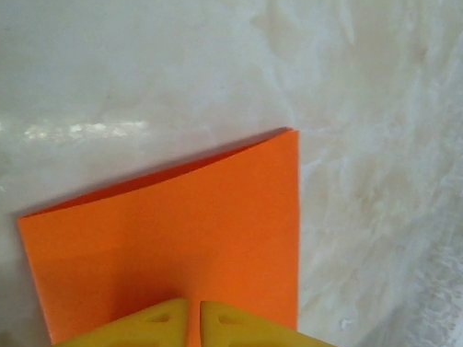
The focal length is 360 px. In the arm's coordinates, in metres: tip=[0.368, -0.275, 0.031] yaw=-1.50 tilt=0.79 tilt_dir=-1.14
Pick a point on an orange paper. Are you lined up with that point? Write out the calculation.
Orange paper: pixel (202, 229)
Spot straight below the gripper: (168, 302)
Gap right in the image ≈ 0.012 m
Gap up in the image ≈ 0.019 m
Image right, in the arm's axes = (cos(yaw), sin(yaw)) = (cos(-1.50), sin(-1.50)) = (0.071, -0.997)
Image up, in the arm's axes = (-sin(yaw), cos(yaw)) = (0.997, 0.071)
Move = gap right * image right + gap up * image up = 0.012 * (0.071, -0.997) + 0.019 * (0.997, 0.071) = (0.020, -0.011) m
Goal = tip + move = (0.368, -0.275) + (0.020, -0.011) = (0.388, -0.286) m
Distance to move = sqrt(0.020^2 + (-0.011)^2) = 0.023 m
Lined up (within 0.02 m)? 0.023 >= 0.02, so no
